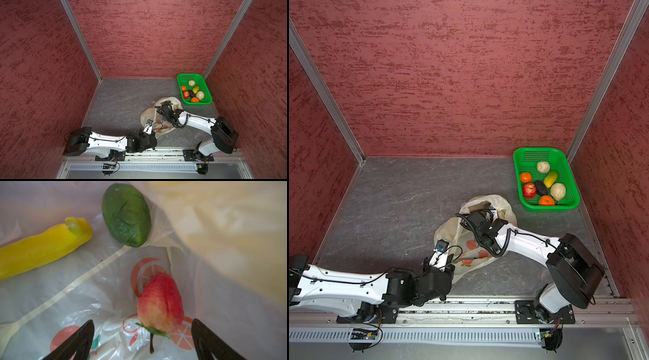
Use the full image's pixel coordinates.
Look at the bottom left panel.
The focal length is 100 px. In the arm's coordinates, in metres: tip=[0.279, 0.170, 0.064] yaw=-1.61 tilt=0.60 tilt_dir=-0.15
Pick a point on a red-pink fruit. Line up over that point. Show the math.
Red-pink fruit: at (160, 303)
Where the gripper would land: (139, 316)
Offset right in the image ≈ 0.024 m
Offset up in the image ≈ 0.015 m
Image right, in the arm's axes = (cos(yaw), sin(yaw)) = (cos(-1.61), sin(-1.61)) = (-0.039, -0.999)
Image up, in the arm's axes = (-sin(yaw), cos(yaw)) = (0.999, -0.039)
Move = offset right × image right + offset up × image up = 0.024 × (-0.039, -0.999) + 0.015 × (0.999, -0.039) = (0.014, -0.025) m
Goal = tip + move = (0.279, 0.170) + (0.014, -0.025) = (0.293, 0.145) m
Length of the move = √(0.014² + (-0.025)²) = 0.029 m
Lined up before the move (within 0.02 m)? 0.029 ≥ 0.02, so no
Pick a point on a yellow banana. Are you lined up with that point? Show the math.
Yellow banana: at (39, 250)
Where the gripper would land: (139, 316)
Offset right in the image ≈ -0.121 m
Offset up in the image ≈ 0.073 m
Image right, in the arm's axes = (cos(yaw), sin(yaw)) = (cos(-1.61), sin(-1.61)) = (-0.039, -0.999)
Image up, in the arm's axes = (-sin(yaw), cos(yaw)) = (0.999, -0.039)
Move = offset right × image right + offset up × image up = -0.121 × (-0.039, -0.999) + 0.073 × (0.999, -0.039) = (0.078, 0.118) m
Goal = tip + move = (0.279, 0.170) + (0.078, 0.118) = (0.357, 0.288) m
Length of the move = √(0.078² + 0.118²) = 0.141 m
Lined up (within 0.02 m)? 0.141 ≥ 0.02, so no
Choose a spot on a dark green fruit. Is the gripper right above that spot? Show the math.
Dark green fruit: at (126, 214)
Where the gripper would land: (139, 316)
Offset right in the image ≈ -0.015 m
Offset up in the image ≈ 0.106 m
Image right, in the arm's axes = (cos(yaw), sin(yaw)) = (cos(-1.61), sin(-1.61)) = (-0.039, -0.999)
Image up, in the arm's axes = (-sin(yaw), cos(yaw)) = (0.999, -0.039)
Move = offset right × image right + offset up × image up = -0.015 × (-0.039, -0.999) + 0.106 × (0.999, -0.039) = (0.106, 0.011) m
Goal = tip + move = (0.279, 0.170) + (0.106, 0.011) = (0.385, 0.181) m
Length of the move = √(0.106² + 0.011²) = 0.107 m
Lined up (within 0.02 m)? 0.107 ≥ 0.02, so no
